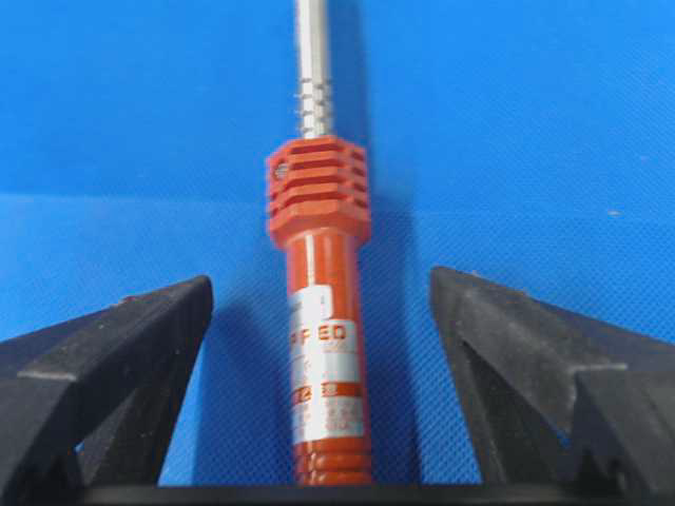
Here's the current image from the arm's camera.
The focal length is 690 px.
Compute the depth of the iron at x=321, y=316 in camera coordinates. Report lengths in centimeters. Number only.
14.8
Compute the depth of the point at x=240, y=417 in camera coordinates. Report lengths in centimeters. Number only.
15.4
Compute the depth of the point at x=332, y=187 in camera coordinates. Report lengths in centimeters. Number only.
15.0
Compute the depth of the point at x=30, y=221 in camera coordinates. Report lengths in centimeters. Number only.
18.8
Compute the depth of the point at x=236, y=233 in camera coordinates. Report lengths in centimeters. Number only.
17.7
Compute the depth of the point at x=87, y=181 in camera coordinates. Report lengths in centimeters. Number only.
19.1
